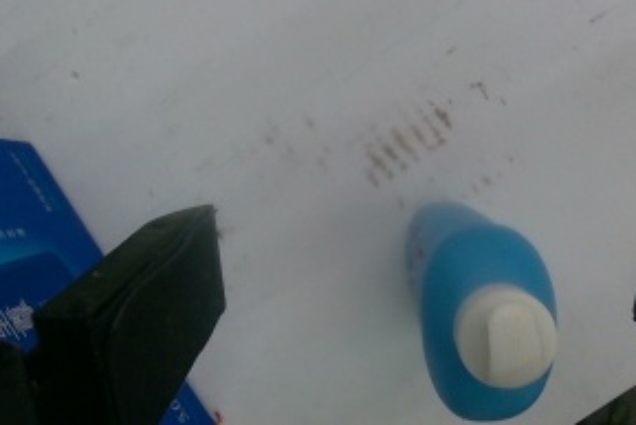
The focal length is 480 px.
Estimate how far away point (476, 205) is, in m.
0.343
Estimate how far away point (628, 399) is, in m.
0.468
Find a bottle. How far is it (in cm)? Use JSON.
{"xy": [476, 271], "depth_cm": 17.5}
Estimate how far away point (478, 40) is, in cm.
34.1
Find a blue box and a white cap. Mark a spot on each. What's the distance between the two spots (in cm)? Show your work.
Blue box: at (3, 245), depth ~ 26.6 cm
White cap: at (507, 327), depth ~ 14.8 cm
Offset in the image plane ~ 25.1 cm
Depth offset = 26.6 - 14.8 = 11.8 cm
Total distance = sqrt(offset in the image plane**2 + depth offset**2) = sqrt(25.1**2 + 11.8**2) = 27.7 cm
